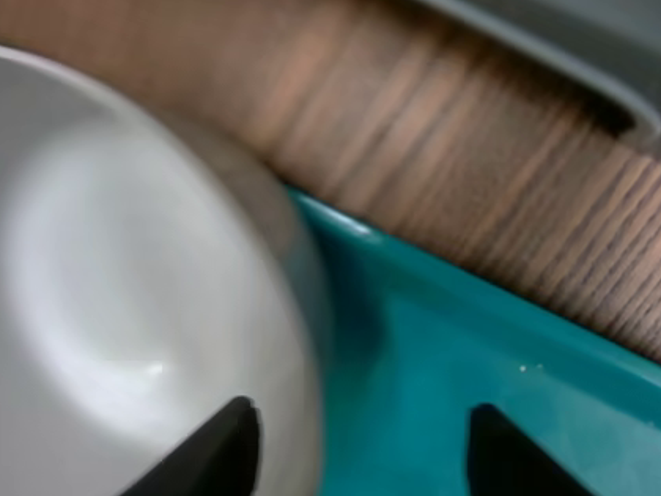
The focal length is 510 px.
Less than 6 centimetres from the camera: is that where the surface at column 373, row 402 is? -> no
depth of the surface at column 660, row 326
Tell me briefly. -> I'd estimate 12.1 centimetres.
How far does the camera sit from the surface at column 295, row 202? Tell me briefly. -> Its depth is about 13.7 centimetres.
Which one is farther, camera-wise: the surface at column 438, row 287 or the surface at column 5, row 485? Tell me briefly. -> The farther one is the surface at column 5, row 485.
How far from the camera would you say the surface at column 520, row 244 is? Tell me briefly. -> The depth is 12.7 centimetres.
I'd like the distance from the camera to the surface at column 147, row 259. Tell me briefly. -> That's 15.4 centimetres.
need distance the surface at column 373, row 402 to the surface at column 520, row 244
Tell me briefly. -> Best guess: 5.9 centimetres.
